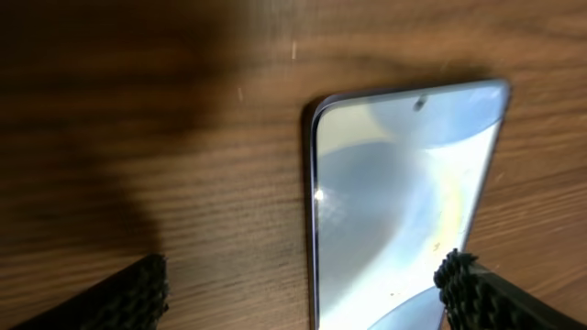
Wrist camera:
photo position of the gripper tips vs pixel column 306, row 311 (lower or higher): higher
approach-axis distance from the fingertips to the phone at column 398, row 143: 3.0 cm
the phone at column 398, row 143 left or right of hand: right
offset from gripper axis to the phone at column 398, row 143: 3.8 cm to the right, then 3.2 cm up
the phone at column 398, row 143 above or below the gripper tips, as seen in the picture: above
